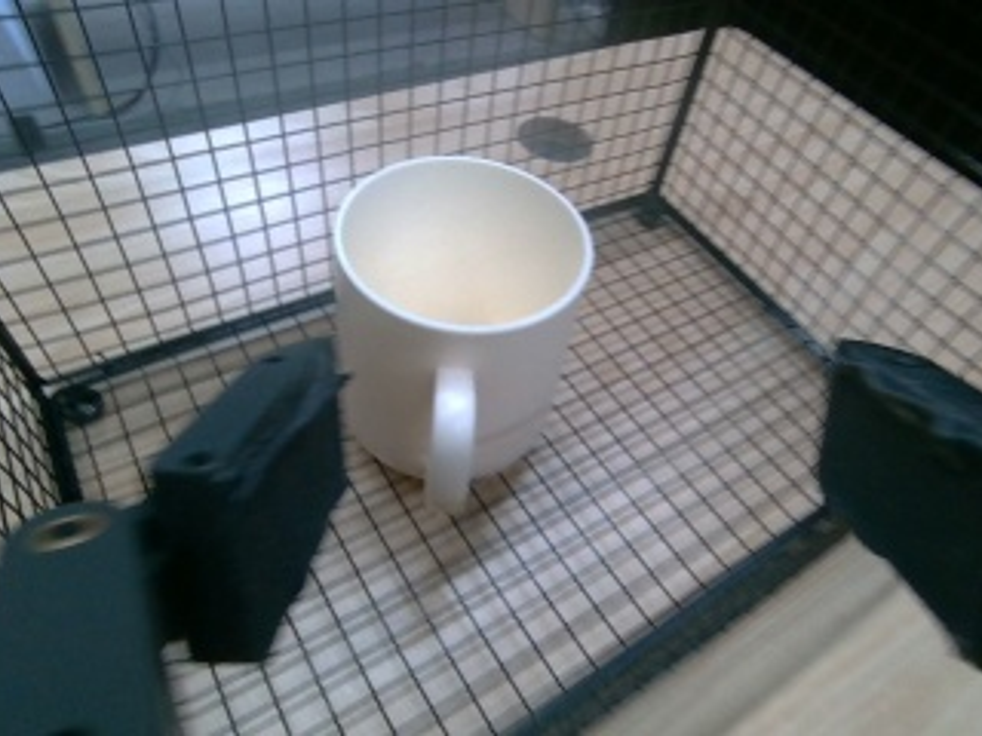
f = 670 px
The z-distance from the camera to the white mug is twenty-six centimetres.
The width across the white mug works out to seven centimetres.
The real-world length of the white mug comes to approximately twelve centimetres.
